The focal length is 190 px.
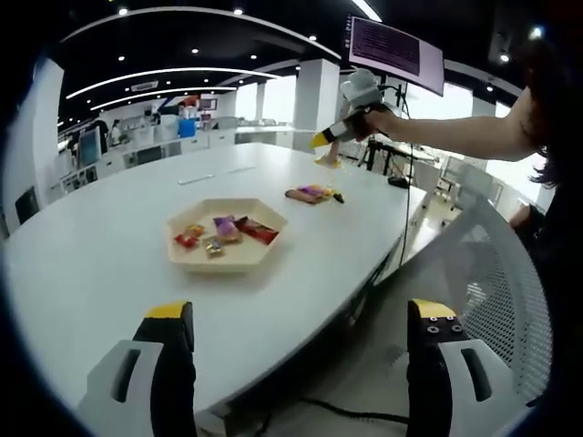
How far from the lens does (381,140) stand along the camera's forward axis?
0.836 m

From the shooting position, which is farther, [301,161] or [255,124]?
[255,124]

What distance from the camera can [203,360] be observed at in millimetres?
134

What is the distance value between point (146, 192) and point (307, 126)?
14.420 ft

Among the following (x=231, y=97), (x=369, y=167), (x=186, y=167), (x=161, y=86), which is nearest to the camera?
(x=186, y=167)

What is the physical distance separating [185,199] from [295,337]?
0.427m

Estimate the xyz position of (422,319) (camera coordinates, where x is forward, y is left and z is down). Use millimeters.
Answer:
(78, -66, 53)

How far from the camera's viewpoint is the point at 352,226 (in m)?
0.388

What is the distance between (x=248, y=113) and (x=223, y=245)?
732.2 centimetres

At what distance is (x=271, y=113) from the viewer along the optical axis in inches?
231.10

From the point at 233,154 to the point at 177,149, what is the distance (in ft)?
6.077

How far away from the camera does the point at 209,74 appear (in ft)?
15.368

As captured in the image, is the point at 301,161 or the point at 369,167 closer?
the point at 301,161

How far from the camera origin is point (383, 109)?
293mm

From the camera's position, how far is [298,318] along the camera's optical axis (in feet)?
0.653

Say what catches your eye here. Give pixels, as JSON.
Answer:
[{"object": "tray", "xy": [228, 259]}]

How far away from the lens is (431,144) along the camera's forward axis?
0.276 metres

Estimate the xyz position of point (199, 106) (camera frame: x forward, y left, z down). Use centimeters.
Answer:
(405.2, 271.4, -313.8)
